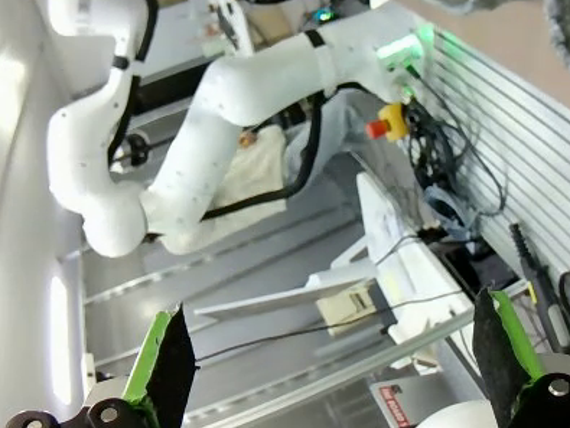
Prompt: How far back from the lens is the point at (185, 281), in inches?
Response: 149.2in.

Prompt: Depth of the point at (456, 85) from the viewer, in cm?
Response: 85.2cm.

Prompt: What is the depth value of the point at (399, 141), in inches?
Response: 47.4in.

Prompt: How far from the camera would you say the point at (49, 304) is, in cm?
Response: 305.3cm.

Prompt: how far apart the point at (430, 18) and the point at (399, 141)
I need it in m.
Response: 0.643m.

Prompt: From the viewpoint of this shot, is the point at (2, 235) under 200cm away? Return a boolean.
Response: False

